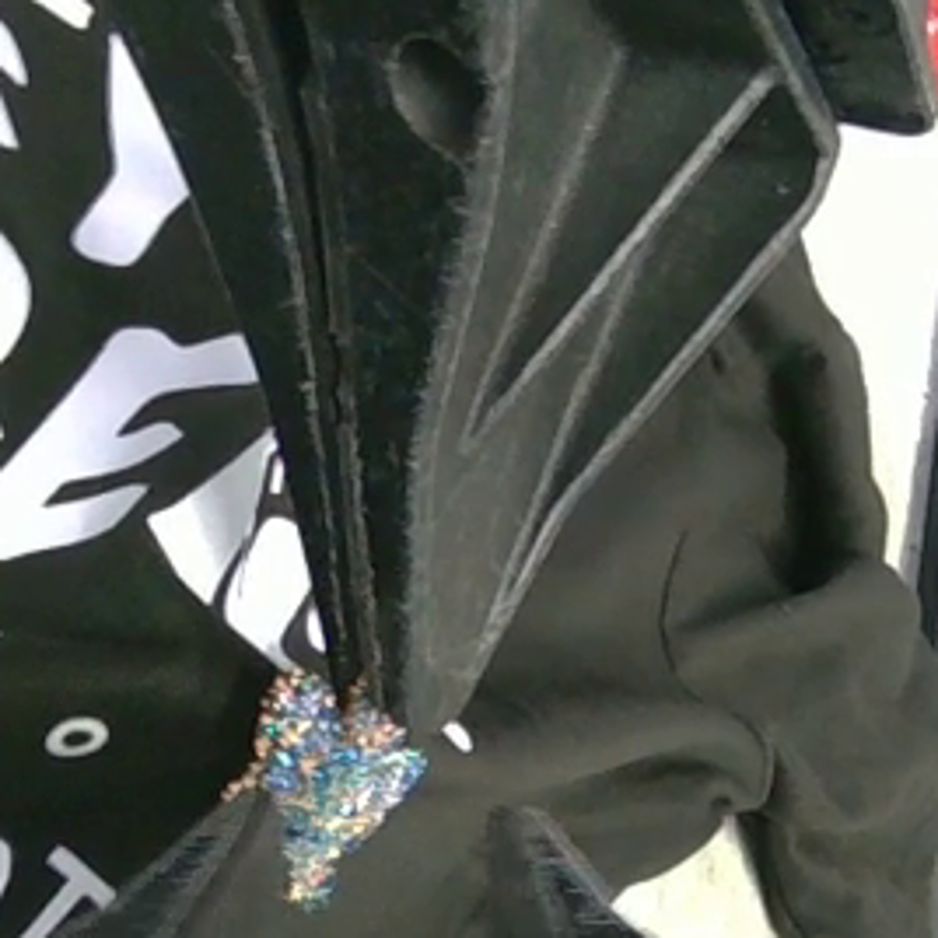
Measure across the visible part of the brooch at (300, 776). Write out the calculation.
Actual span ~ 1.7 cm
Edge pixels: (257, 743), (371, 830)
Span in the image = sqrt((371 - 257)**2 + (830 - 743)**2) = 143 px
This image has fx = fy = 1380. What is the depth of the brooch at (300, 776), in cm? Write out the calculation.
Distance = focal length * actual span / span in the image = 1380 * 1.7 / 143 = 16.4 cm
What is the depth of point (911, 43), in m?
0.128
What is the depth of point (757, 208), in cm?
14.9
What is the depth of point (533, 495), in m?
0.150
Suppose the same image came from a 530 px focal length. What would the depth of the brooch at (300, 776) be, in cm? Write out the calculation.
Distance = focal length * actual span / span in the image = 530 * 1.7 / 143 = 6.3 cm
